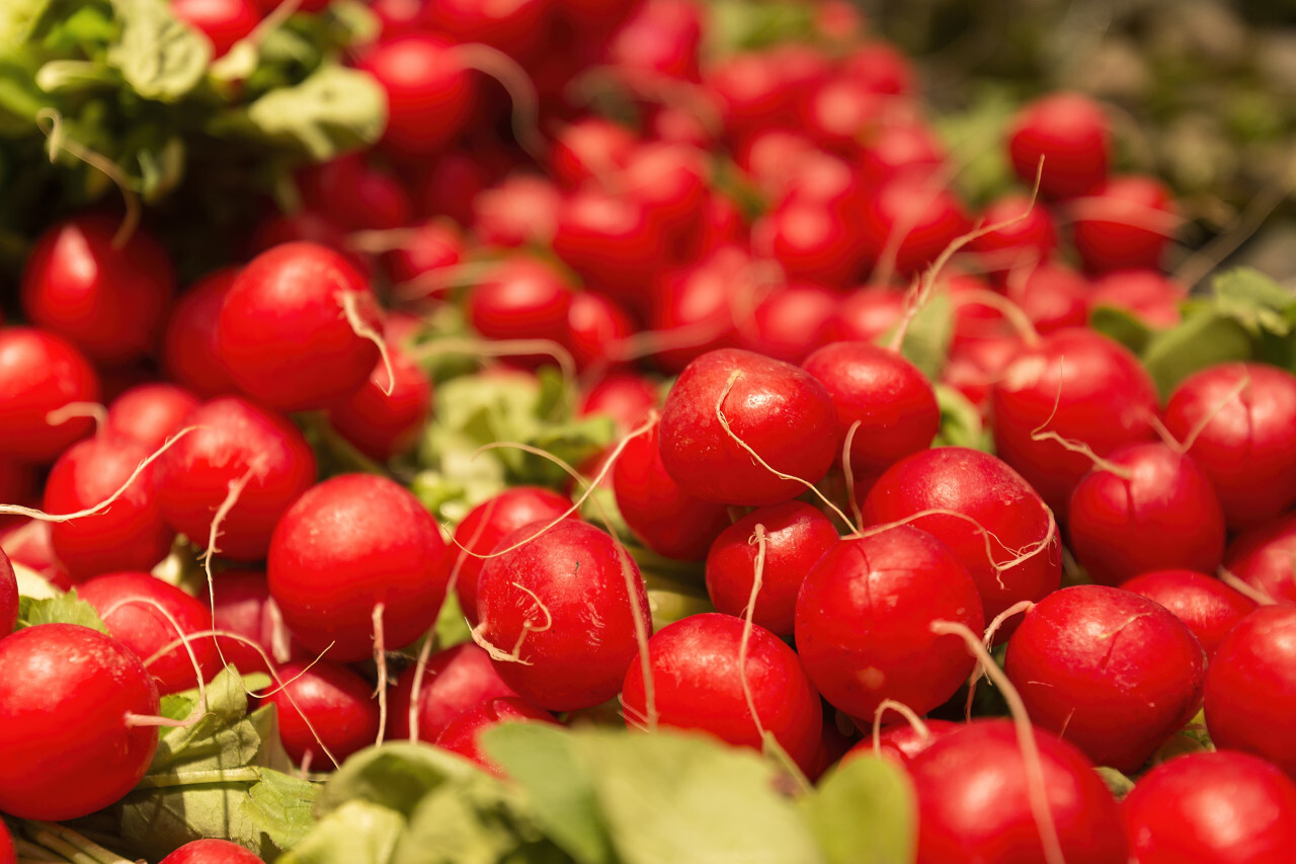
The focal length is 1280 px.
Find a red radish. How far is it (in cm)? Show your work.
Pixel: (727, 685)
Edge pixels: (632, 664), (820, 716)
Span in pixels = sqrt((820 - 632)^2 + (716 - 664)^2) = 195 px
Real span: about 3.0 cm
Depth = focal length * real span / span in pixels = 1280 * 3.0 / 195 = 19.7 cm
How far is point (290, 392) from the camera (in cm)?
24.5
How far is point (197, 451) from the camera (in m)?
0.236
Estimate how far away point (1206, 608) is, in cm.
21.8
